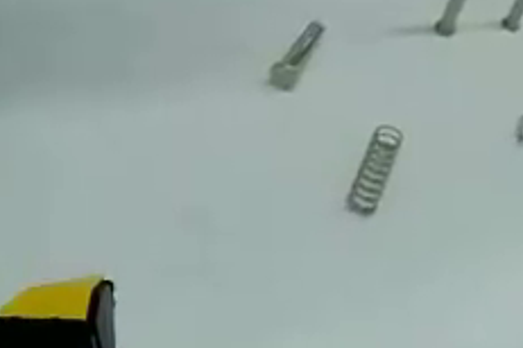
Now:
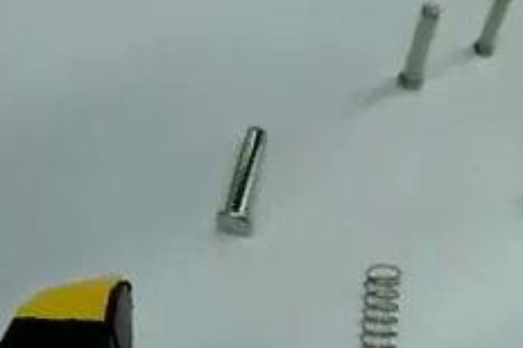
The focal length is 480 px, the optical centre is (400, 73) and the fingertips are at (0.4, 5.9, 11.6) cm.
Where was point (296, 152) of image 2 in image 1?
[339, 50]
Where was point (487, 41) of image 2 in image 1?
[514, 20]
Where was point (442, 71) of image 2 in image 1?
[472, 30]
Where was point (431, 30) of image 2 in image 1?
out of view
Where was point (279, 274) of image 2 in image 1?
[304, 123]
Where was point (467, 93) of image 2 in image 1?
[489, 51]
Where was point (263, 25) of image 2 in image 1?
out of view
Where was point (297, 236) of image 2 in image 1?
[326, 101]
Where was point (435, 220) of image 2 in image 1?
[438, 120]
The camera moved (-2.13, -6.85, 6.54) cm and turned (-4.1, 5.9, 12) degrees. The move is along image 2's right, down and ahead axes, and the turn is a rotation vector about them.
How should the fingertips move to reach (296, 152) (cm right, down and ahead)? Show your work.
Match in image 1: (339, 50)
Lens distortion: small
With the camera's turn undone = (339, 50) rotated by (4.1, -5.9, -12) degrees = (281, 34)
Shift in y = 34 - 152 = -118 px
Pixels from centre = 34 - 73 = -39 px
Depth = (focal length · move down - pixels from centre · move ahead) / shift = (480 · (-6.85) - (-39) · 6.54) / (-118) = (-3288 - (-255.06)) / (-118) = -3032.94 / (-118) = 25.7 cm
Right of the camera ≈ -5.8 cm
Down from the camera ≈ 4.4 cm
Offset = (right, down, depth) - fingertips = (-5.8, 4.4, 25.7) - (0.4, 5.9, 11.6) = (-6.2, -1.5, 14.1) cm
Between the fingers? no
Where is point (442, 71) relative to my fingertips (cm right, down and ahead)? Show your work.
Match in image 1: (472, 30)
Lens distortion: small
With the camera's turn undone = (472, 30) rotated by (4.1, -5.9, -12) degrees = (409, -13)
Shift in y = -13 - 71 = -84 px
Pixels from centre = -13 - 73 = -86 px
Depth = (focal length · move down - pixels from centre · move ahead) / shift = (480 · (-6.85) - (-86) · 6.54) / (-84) = (-3288 - (-562.44)) / (-84) = -2725.56 / (-84) = 32.4 cm
Right of the camera = (x - centre x) · depth / focal length = (442 - 400) · 32.4 / 480 = 2.8 cm
Down from the camera = (y - centre y) · depth / focal length = (71 - 73) · 32.4 / 480 = -0.1 cm
Offset = (right, down, depth) - fingertips = (2.8, -0.1, 32.4) - (0.4, 5.9, 11.6) = (2.4, -6.0, 20.8) cm
Between the fingers? no
